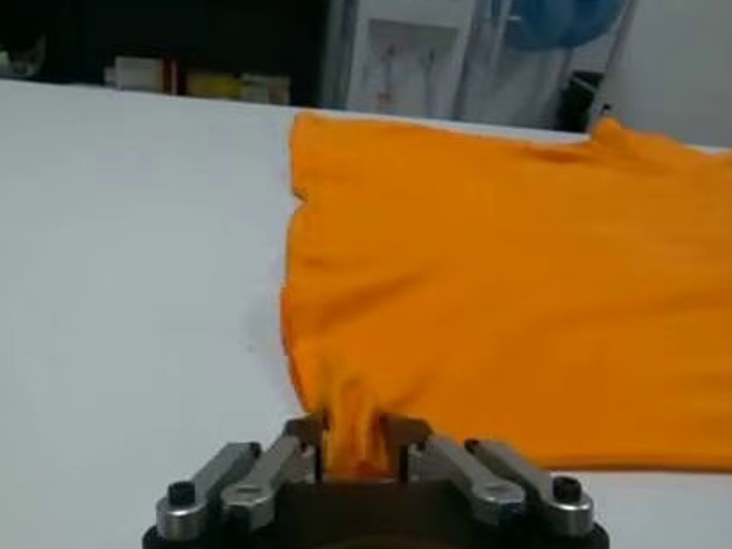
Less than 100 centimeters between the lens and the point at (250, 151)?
yep
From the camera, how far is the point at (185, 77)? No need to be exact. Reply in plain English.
The point at (185, 77) lies at roughly 175 centimeters from the camera.
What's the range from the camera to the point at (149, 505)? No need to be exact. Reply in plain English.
The point at (149, 505) sits 19 centimeters from the camera.
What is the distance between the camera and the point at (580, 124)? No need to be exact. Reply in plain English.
The point at (580, 124) sits 186 centimeters from the camera.
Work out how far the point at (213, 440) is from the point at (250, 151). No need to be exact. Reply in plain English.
The Euclidean distance from the point at (213, 440) to the point at (250, 151) measures 33 centimeters.
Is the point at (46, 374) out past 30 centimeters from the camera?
nope
